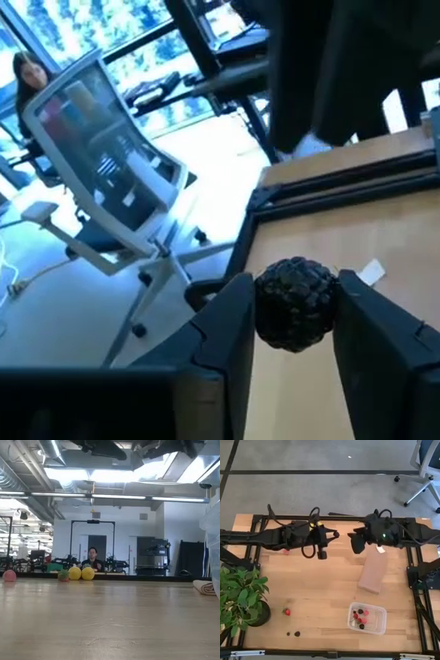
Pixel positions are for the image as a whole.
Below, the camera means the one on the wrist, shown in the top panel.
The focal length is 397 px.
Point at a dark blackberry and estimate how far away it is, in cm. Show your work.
Location: (295, 303)
Edges: (295, 257), (295, 352)
Apparent size = 352 − 257 = 95 px
True size ≈ 2.5 cm
Distance = focal length × true size ÷ apparent size = 397 × 2.5 ÷ 95 = 10.4 cm
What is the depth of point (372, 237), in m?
0.549
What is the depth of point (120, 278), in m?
2.409
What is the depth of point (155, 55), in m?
3.251
